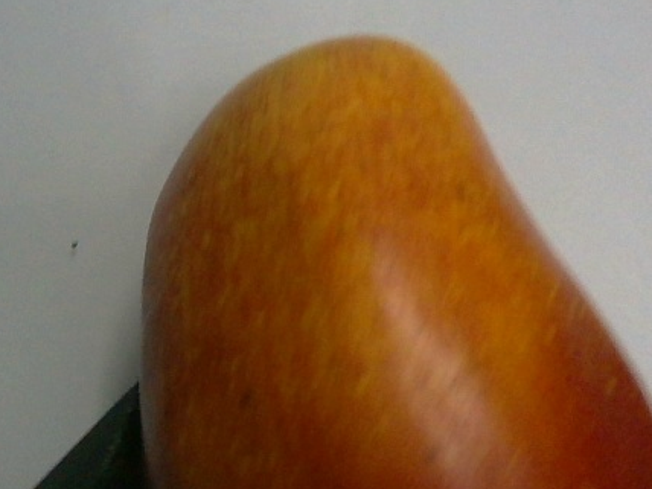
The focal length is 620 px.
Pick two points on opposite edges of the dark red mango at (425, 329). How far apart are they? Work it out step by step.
Real span ≈ 5.5 cm
Endpoints: (143, 329), (604, 329)
Span in pixels = 604 − 143 = 461 px
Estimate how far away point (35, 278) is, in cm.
11.5
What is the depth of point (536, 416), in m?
0.060
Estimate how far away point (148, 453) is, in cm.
7.2
